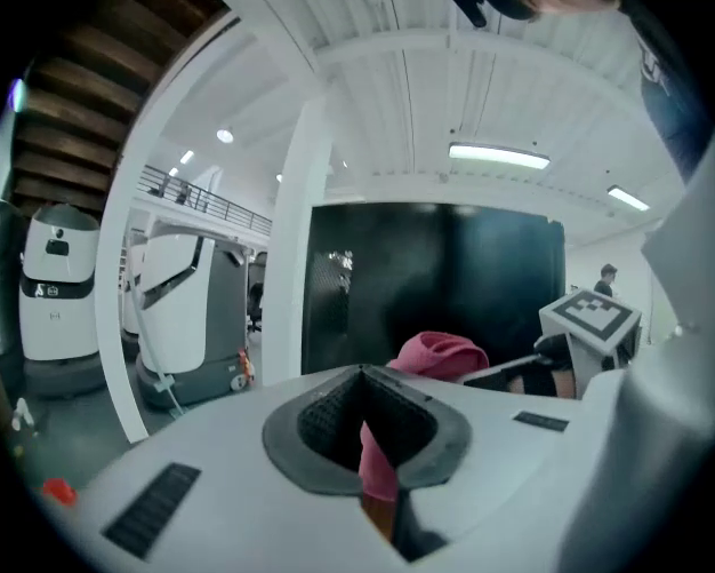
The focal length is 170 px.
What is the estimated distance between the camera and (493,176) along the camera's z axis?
1.919m

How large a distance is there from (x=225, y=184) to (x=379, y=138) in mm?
6234

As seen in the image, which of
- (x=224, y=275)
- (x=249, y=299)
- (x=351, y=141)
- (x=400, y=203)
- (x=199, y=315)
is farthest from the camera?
(x=249, y=299)

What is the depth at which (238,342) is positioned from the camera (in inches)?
41.04

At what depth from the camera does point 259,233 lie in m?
6.731

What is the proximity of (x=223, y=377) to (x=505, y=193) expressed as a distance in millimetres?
3825

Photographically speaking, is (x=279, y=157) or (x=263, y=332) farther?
(x=279, y=157)

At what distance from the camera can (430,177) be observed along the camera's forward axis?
2.217m

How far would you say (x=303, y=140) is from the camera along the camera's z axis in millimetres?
995

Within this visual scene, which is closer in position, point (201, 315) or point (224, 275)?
point (201, 315)

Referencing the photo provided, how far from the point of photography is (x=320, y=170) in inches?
42.26

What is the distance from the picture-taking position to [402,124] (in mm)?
1438

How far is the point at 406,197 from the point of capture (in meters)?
3.078

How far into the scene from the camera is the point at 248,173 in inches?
207.44

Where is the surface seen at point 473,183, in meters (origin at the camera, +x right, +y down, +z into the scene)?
(1.727, -1.522, 2.037)

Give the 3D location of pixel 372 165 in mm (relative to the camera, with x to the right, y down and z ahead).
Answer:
(229, -1817, 2253)

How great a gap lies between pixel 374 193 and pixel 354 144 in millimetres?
1133

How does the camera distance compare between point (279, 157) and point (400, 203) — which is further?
point (279, 157)

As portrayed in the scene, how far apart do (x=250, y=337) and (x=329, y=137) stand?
2.547 m

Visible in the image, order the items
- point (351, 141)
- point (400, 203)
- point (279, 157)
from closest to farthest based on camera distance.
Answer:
point (400, 203) → point (351, 141) → point (279, 157)

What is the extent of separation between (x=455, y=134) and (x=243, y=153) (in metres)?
6.579

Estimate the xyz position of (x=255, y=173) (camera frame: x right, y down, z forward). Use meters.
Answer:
(-4.065, -4.455, 5.481)

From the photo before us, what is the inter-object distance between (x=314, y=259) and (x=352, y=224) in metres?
0.072
